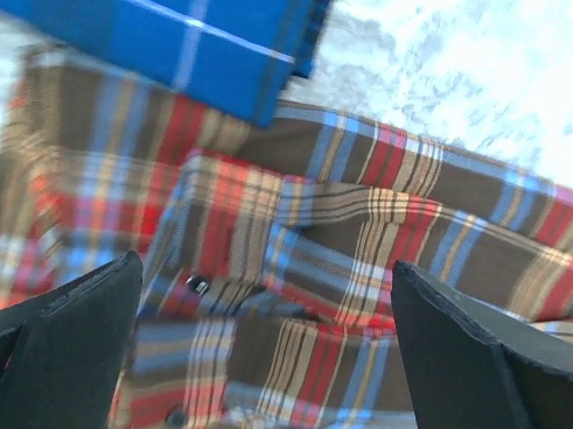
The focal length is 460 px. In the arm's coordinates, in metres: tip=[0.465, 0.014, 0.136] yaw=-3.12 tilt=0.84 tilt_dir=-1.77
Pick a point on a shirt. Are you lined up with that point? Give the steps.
Shirt: pixel (263, 382)
Spot straight below the gripper: (229, 235)
Offset right in the picture ≈ 0.021 m
Offset up in the picture ≈ -0.087 m
Picture right, in the arm's axes = (cos(yaw), sin(yaw)) = (cos(-3.12), sin(-3.12)) = (-1.000, -0.022)
Picture up, in the arm's axes = (-sin(yaw), cos(yaw)) = (0.022, -1.000)
Move = offset right × picture right + offset up × picture up = 0.021 × (-1.000, -0.022) + (-0.087) × (0.022, -1.000) = (-0.023, 0.087) m
Goal = tip + move = (0.465, 0.014) + (-0.023, 0.087) = (0.442, 0.101) m
Distance to move = √((-0.023)² + 0.087²) = 0.090 m
Lined up (within 0.02 m)? 0.090 ≥ 0.02, so no
